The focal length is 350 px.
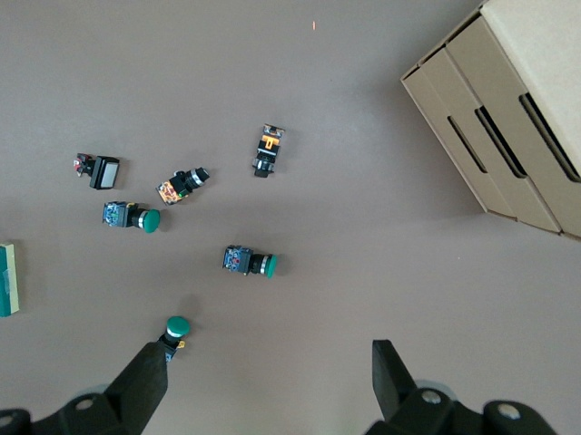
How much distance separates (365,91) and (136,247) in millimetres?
438

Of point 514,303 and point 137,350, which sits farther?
point 137,350

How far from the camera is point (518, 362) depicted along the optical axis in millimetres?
578

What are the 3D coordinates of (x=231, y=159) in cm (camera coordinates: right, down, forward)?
(-9.5, -9.1, 54.3)

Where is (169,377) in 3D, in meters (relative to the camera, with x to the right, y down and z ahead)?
(-0.217, 0.280, 0.614)

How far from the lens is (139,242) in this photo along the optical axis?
0.574 meters

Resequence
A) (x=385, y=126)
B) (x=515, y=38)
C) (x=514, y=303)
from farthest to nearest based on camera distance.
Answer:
(x=514, y=303)
(x=385, y=126)
(x=515, y=38)

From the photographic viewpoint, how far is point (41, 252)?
58.5 centimetres

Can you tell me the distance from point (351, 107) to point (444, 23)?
173mm

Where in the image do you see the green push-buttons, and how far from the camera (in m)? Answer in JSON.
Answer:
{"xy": [178, 326], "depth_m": 0.572}

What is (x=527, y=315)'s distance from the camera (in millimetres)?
563

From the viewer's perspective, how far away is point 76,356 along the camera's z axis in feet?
2.023

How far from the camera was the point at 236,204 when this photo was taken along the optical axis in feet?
1.820

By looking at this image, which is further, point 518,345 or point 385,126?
point 518,345

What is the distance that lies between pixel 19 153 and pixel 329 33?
0.520 metres

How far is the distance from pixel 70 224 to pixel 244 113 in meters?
0.341

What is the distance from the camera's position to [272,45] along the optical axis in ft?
1.676

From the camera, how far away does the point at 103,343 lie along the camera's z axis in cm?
60.9
